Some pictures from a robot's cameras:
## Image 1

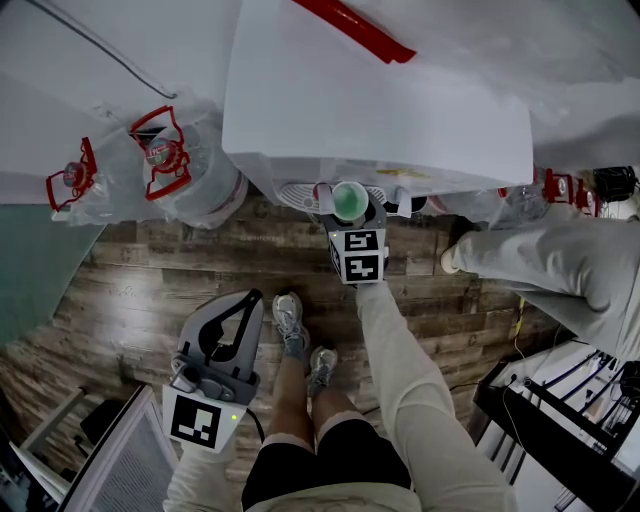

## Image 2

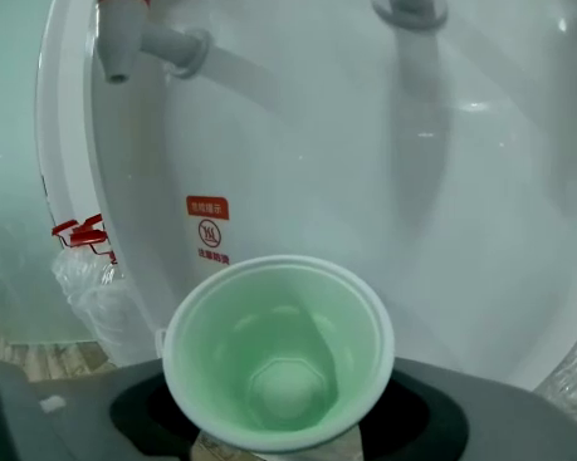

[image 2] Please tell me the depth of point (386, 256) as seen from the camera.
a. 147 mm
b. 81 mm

b.

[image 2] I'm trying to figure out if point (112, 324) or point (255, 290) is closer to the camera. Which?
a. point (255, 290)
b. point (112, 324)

a.

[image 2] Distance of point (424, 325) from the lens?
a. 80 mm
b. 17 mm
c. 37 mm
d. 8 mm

a.

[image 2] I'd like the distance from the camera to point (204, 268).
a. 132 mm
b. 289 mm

a.

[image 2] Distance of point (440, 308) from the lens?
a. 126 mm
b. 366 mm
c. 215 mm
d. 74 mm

d.

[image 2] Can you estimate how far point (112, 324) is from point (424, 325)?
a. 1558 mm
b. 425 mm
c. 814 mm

b.

